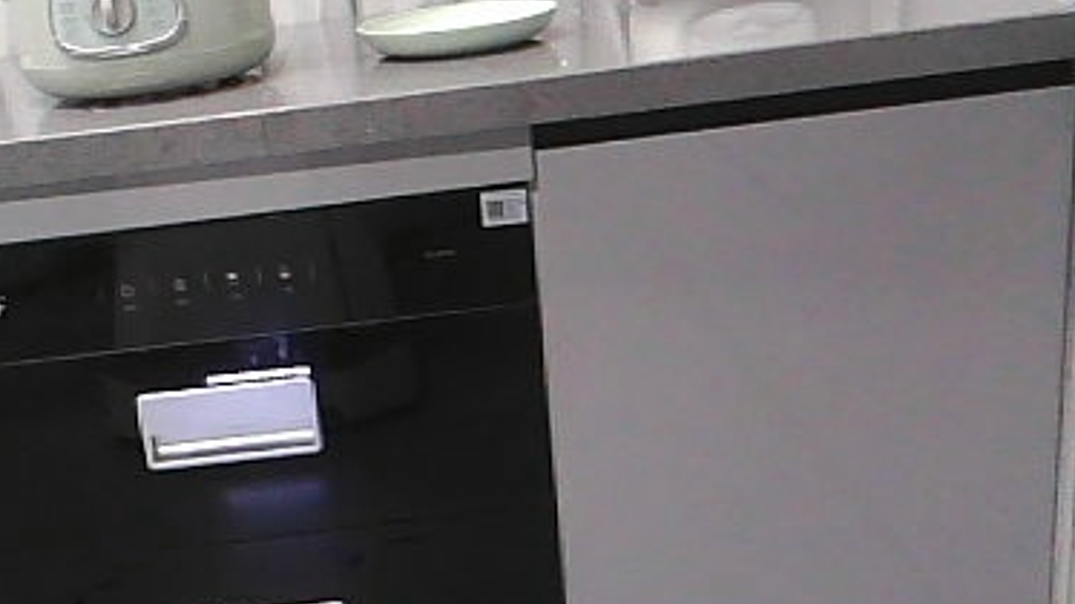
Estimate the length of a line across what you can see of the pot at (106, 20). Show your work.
Real size ~ 23.3 cm
Edges: (13, 33), (264, 0)
Apparent size = sqrt((264 - 13)**2 + (33 - 0)**2) = 253 px
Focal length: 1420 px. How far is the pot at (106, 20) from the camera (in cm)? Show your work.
Depth = focal length * real size / apparent size = 1420 * 23.3 / 253 = 130.8 cm
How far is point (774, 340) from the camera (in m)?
1.284
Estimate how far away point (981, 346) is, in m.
1.284
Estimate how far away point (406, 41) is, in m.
1.339
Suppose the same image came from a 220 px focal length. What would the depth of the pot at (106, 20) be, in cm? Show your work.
Depth = focal length * real size / apparent size = 220 * 23.3 / 253 = 20.3 cm
